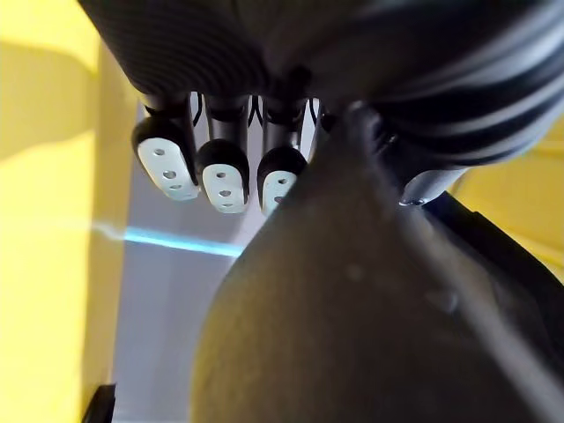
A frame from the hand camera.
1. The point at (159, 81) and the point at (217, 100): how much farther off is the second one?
2.5 centimetres.
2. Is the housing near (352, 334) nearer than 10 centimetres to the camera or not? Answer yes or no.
Yes.
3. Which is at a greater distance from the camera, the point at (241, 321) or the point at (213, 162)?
The point at (213, 162).
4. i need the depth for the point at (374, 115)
6.8 centimetres.
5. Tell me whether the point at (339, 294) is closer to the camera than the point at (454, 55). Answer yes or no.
No.
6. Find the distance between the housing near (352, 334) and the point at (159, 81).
9.2 centimetres.
